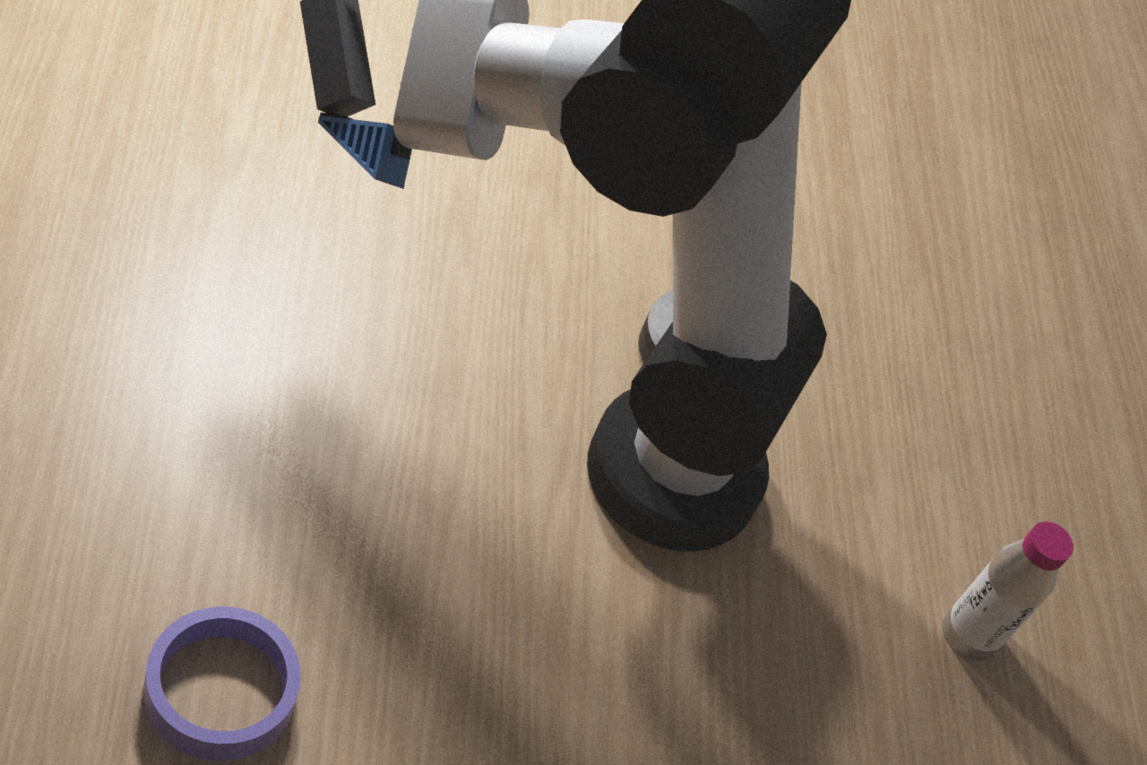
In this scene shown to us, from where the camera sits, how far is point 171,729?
102.8cm

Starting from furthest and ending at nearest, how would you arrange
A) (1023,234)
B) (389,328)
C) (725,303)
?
(1023,234) > (389,328) > (725,303)

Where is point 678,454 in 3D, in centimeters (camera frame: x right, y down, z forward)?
(7.0, 4.8, 115.3)

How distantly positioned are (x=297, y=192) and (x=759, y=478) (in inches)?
16.41

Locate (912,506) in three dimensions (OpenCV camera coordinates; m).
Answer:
(0.253, 0.093, 1.298)

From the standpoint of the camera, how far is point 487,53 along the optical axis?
1.04 metres

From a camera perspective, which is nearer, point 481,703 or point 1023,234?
point 481,703

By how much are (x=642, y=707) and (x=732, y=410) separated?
0.21 meters

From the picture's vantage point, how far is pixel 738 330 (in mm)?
1082

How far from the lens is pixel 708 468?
1148 millimetres

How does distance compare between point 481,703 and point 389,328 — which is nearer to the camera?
point 481,703

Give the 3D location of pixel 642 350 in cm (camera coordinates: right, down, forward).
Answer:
(5.2, -2.4, 130.9)

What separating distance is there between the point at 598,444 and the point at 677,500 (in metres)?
0.07

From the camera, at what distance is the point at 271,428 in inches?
47.10

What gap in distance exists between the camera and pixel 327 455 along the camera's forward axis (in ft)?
3.92

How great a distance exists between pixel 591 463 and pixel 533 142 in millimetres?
327

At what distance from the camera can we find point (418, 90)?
3.523ft

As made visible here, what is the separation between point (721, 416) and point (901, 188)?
0.48 meters

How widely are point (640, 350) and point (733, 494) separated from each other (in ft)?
0.50

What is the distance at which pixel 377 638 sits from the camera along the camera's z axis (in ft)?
3.67

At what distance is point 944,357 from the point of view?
1.40 metres

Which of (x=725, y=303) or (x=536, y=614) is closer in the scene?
(x=725, y=303)

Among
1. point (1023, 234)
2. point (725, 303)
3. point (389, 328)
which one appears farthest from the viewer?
point (1023, 234)
